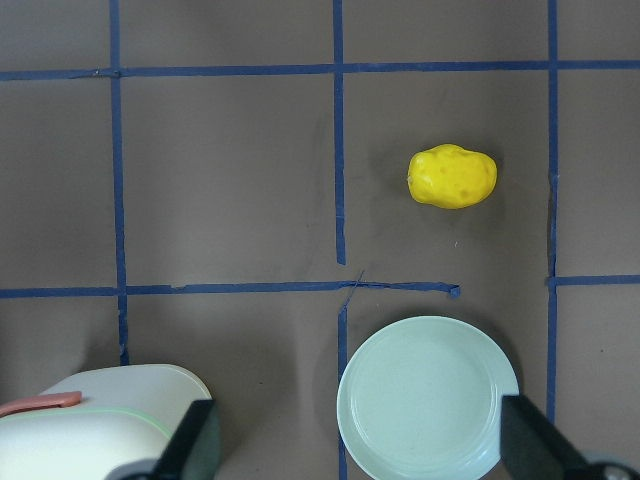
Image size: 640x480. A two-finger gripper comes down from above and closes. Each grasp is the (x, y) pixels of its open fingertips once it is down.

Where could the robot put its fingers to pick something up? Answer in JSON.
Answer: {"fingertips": [[448, 218], [451, 137]]}

